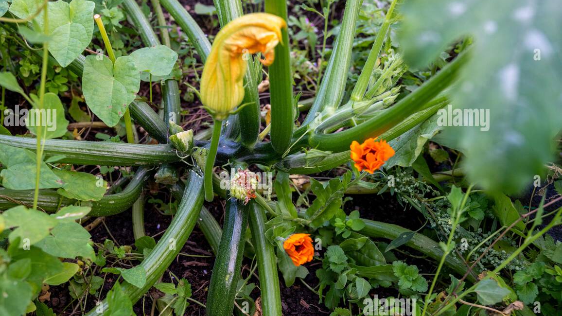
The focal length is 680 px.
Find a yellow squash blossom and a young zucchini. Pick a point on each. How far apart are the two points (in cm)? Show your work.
Yellow squash blossom: pixel (234, 59), depth ≈ 68.7 cm
Young zucchini: pixel (226, 265), depth ≈ 86.3 cm
Difference in the image plane ≈ 22.4 cm
Depth difference = 86.3 − 68.7 = 17.6 cm
Distance = √(difference in the image plane² + depth difference²) = √(22.4² + 17.6²) = 28.5 cm
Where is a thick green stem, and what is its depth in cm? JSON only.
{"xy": [50, 198], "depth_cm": 88.3}
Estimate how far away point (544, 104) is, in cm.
54.1
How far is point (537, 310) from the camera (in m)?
0.879
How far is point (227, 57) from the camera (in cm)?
68.3
